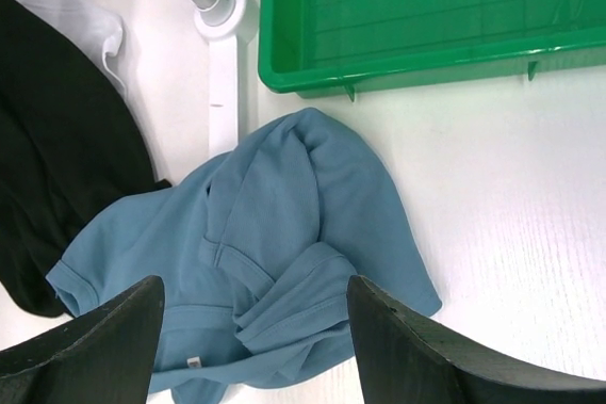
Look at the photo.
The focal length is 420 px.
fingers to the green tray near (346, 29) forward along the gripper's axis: 27.4 centimeters
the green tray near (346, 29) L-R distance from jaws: Right 7.4 centimeters
